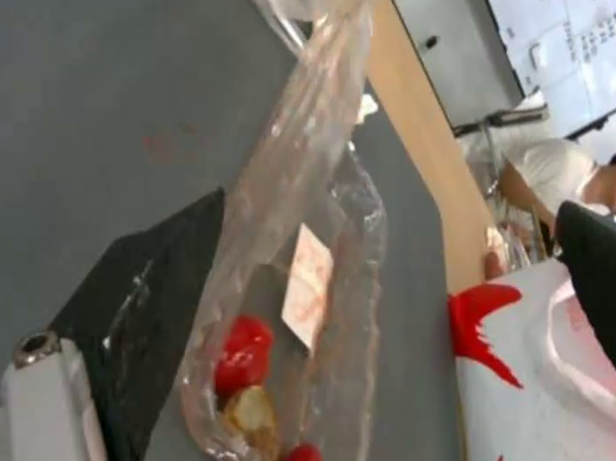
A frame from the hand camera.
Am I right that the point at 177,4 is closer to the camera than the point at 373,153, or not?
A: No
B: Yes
B: Yes

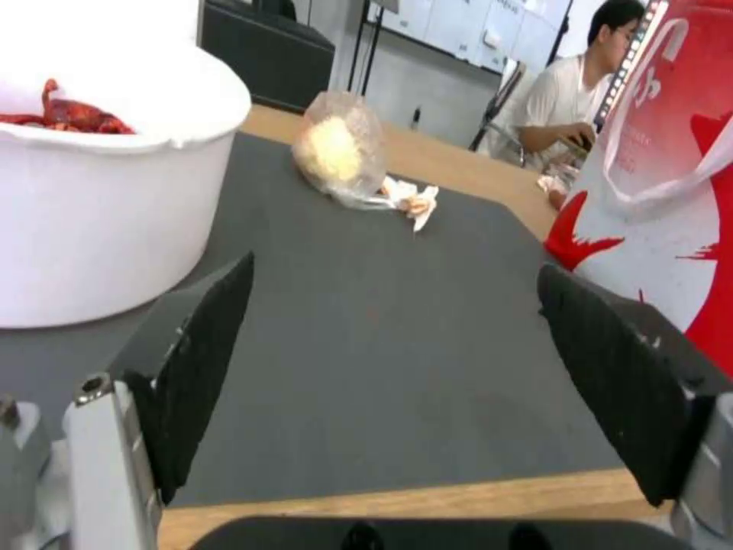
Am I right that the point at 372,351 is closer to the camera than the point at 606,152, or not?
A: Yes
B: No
A: Yes

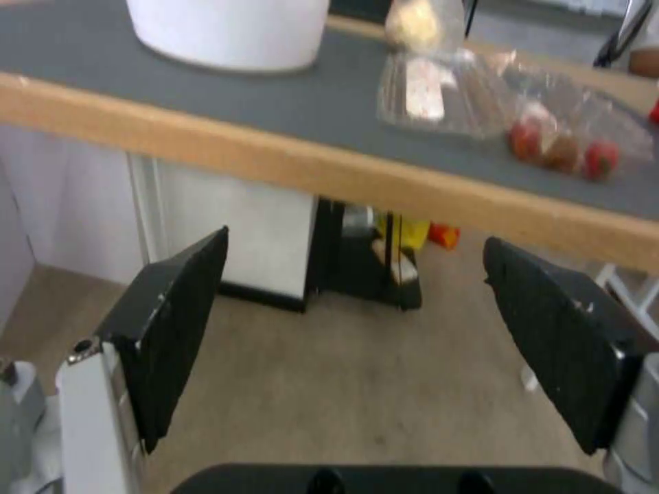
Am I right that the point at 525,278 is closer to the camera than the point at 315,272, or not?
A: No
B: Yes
B: Yes

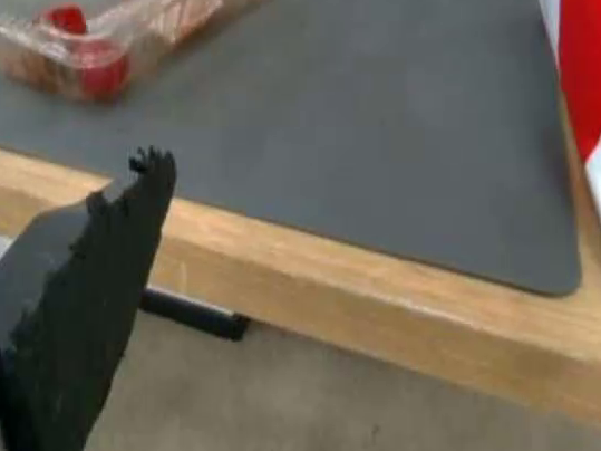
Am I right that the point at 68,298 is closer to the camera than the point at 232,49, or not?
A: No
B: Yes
B: Yes

